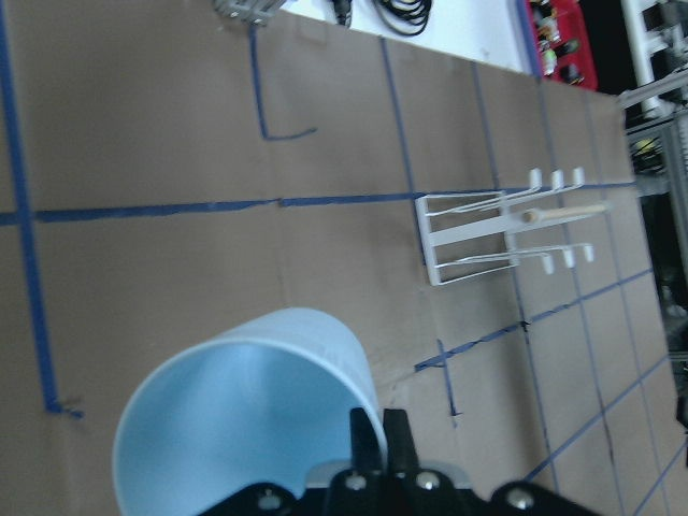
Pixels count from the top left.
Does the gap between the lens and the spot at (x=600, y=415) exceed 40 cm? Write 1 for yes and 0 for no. 1
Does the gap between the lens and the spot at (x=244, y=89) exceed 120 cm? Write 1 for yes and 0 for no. 0
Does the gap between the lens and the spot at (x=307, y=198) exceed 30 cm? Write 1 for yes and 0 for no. 1
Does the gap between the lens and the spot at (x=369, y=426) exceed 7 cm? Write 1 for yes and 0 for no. 1
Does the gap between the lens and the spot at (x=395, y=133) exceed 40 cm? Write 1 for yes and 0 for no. 1
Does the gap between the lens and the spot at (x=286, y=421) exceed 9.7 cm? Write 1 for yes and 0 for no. 1
